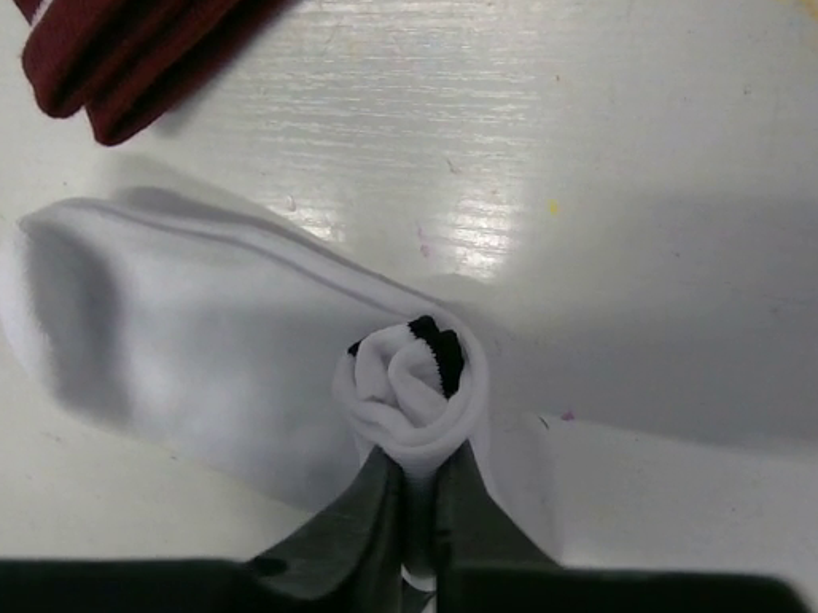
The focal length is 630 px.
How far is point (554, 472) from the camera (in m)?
0.17
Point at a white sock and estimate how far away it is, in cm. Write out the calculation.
Location: (190, 325)
Edges: (4, 243), (535, 470)
Apparent size = √((535 - 4)² + (470 - 243)²) = 577 px
True size ≈ 14.9 cm
Depth = focal length × true size / apparent size = 630 × 14.9 / 577 = 16.3 cm
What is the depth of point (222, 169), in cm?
15.2
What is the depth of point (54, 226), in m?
0.16
